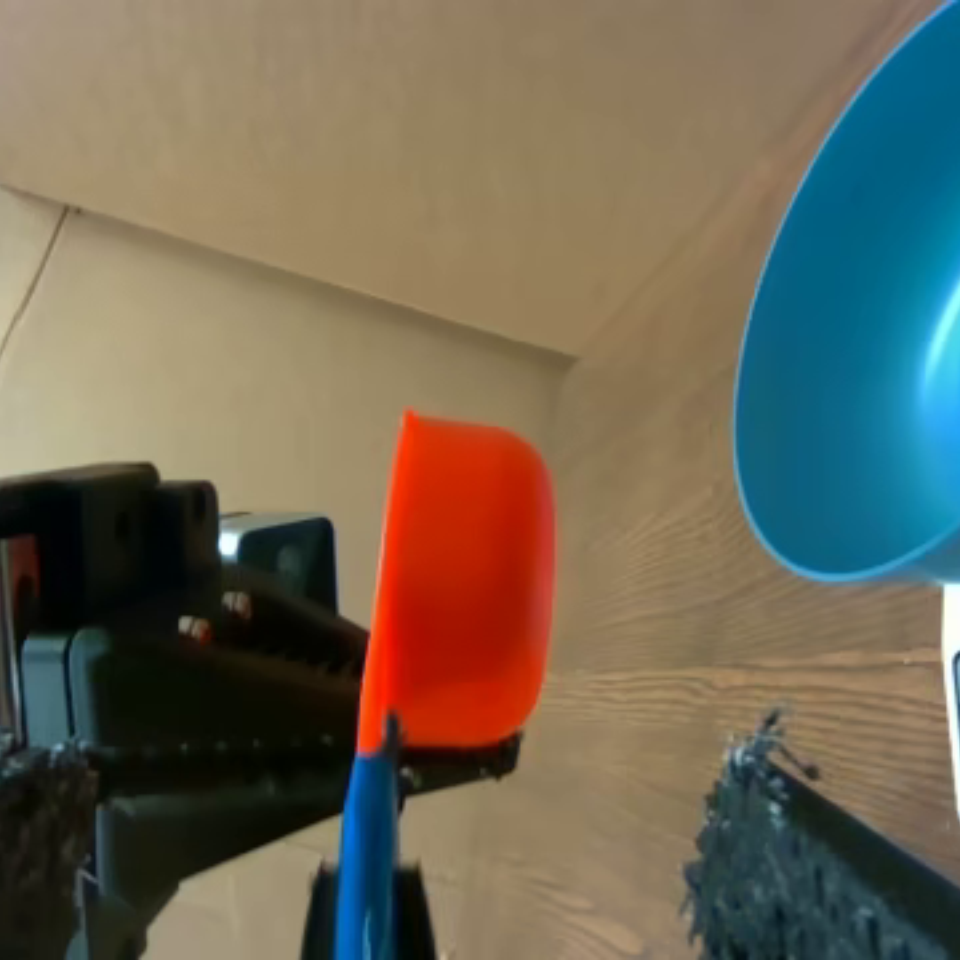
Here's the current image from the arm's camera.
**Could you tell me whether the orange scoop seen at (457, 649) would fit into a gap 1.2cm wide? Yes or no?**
No.

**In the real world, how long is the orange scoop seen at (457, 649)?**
Roughly 4.9cm.

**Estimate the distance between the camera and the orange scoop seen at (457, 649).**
Roughly 12.3cm.

